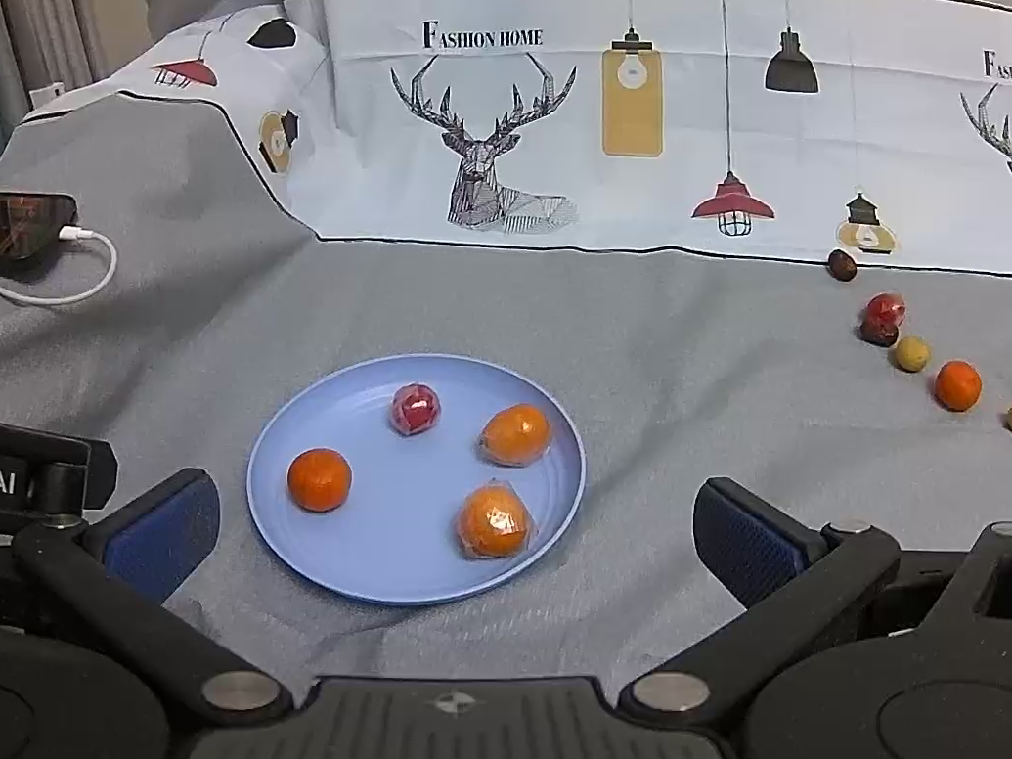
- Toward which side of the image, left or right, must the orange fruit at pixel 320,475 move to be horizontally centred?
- right
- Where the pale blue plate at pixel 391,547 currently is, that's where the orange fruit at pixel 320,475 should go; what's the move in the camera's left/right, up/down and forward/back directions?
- 4.3 cm right, 3.9 cm down, 1.4 cm back
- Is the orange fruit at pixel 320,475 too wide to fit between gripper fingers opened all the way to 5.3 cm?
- no
